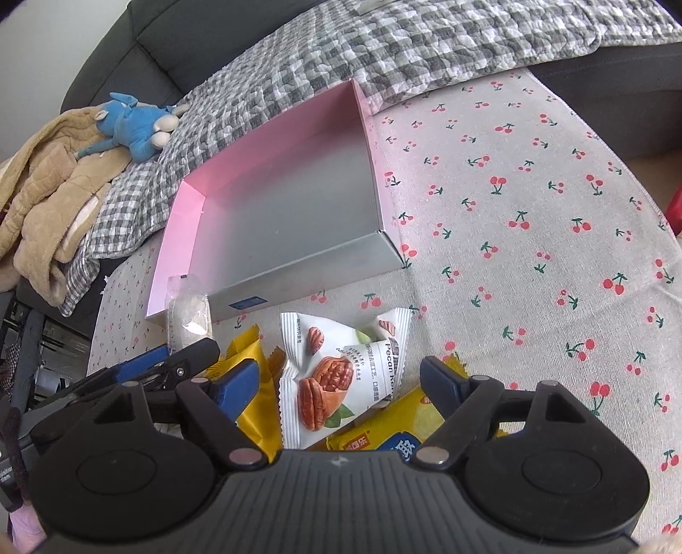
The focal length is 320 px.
Between the spot at pixel 577,390 and the spot at pixel 469,91, the one that lies farther from the camera is the spot at pixel 469,91.
Weighing the spot at pixel 146,142 against the spot at pixel 171,533 for camera distance, the nearer is the spot at pixel 171,533.
The vector from the spot at pixel 146,142 to the spot at pixel 577,390 has a length of 83.8 centimeters.
Judging by eye, the spot at pixel 339,538 is 3.6 centimeters from the camera.
